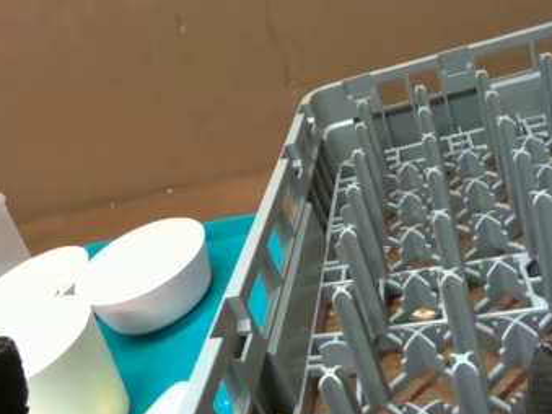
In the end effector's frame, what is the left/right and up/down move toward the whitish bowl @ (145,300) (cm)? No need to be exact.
Go 10 cm to the left and 19 cm down.
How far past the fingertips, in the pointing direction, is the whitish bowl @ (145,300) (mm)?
262 mm ahead.
